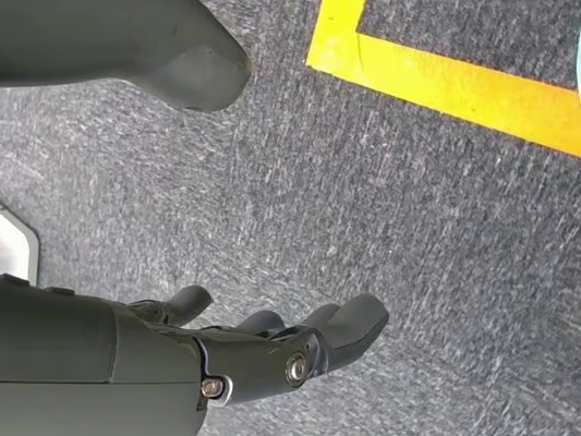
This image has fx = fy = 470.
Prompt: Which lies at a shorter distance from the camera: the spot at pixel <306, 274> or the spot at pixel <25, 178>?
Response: the spot at pixel <306, 274>

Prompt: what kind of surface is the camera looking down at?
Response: a grey carpeted floor

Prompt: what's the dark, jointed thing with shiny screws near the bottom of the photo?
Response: it's a robotic hand with dark fingers.

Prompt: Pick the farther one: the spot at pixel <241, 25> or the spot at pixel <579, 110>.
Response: the spot at pixel <241, 25>

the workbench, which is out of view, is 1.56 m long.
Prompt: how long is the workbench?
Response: the workbench is 1.56 m long.

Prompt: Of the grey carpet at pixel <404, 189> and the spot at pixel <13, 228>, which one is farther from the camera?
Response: the spot at pixel <13, 228>

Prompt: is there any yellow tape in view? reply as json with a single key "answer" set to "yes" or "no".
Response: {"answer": "yes"}

